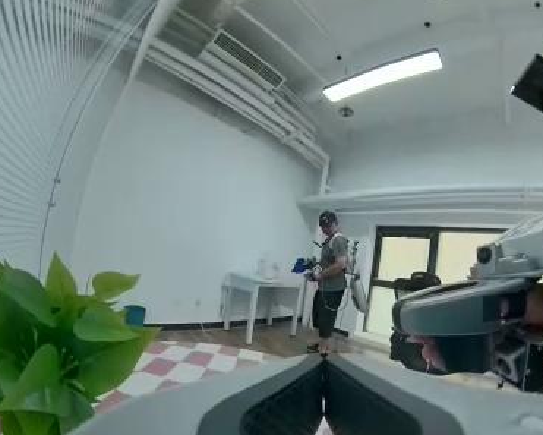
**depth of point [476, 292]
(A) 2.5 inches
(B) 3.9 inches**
(B) 3.9 inches

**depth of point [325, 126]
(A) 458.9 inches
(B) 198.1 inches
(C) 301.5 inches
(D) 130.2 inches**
(D) 130.2 inches

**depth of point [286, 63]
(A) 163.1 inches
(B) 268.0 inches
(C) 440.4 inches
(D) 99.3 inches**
(D) 99.3 inches

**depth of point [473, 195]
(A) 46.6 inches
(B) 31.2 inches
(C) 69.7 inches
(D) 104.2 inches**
(C) 69.7 inches

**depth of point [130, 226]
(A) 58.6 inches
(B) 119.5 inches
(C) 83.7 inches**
(C) 83.7 inches

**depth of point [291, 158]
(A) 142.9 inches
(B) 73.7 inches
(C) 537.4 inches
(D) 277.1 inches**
(A) 142.9 inches

